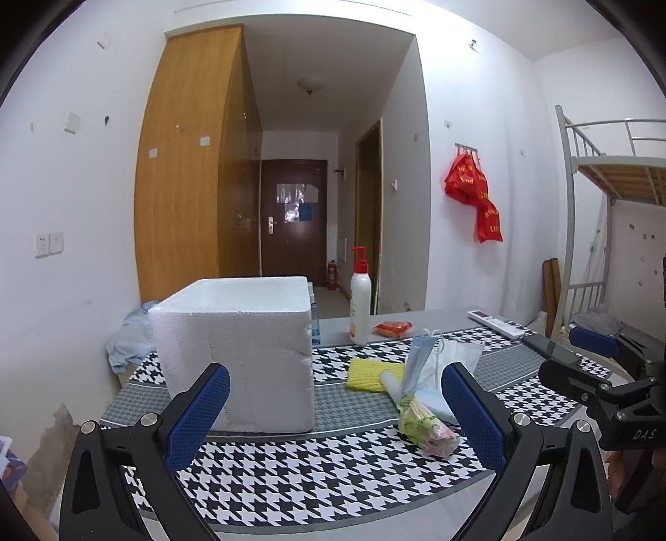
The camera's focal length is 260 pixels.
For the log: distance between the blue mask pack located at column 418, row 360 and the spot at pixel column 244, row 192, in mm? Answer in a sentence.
From the blue mask pack located at column 418, row 360 to the spot at pixel column 244, row 192 it is 2409 mm.
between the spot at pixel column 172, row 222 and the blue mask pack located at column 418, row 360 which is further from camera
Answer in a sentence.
Between the spot at pixel column 172, row 222 and the blue mask pack located at column 418, row 360, the object deeper in the scene is the spot at pixel column 172, row 222.
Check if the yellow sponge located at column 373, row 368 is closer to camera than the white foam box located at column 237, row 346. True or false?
false
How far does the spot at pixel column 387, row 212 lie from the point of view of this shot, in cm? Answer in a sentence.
The estimated depth of the spot at pixel column 387, row 212 from the camera is 208.6 cm.
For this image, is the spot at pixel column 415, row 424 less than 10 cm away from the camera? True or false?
false
